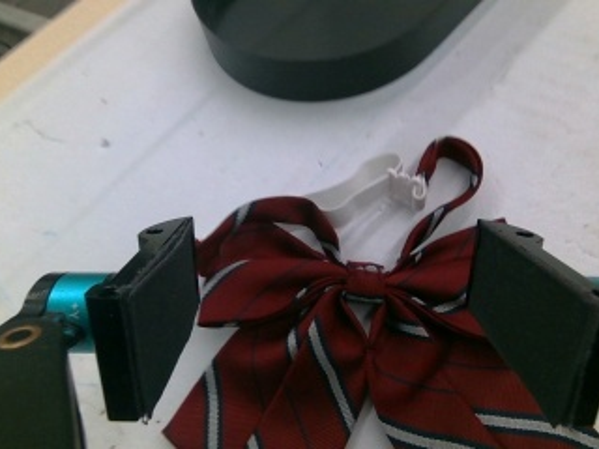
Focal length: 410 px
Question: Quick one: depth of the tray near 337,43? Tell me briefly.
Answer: Approximately 23.9 cm.

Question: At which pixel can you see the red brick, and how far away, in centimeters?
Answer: This photo doesn't show any red brick.

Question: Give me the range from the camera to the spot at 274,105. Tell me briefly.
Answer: Estimated at 22.7 cm.

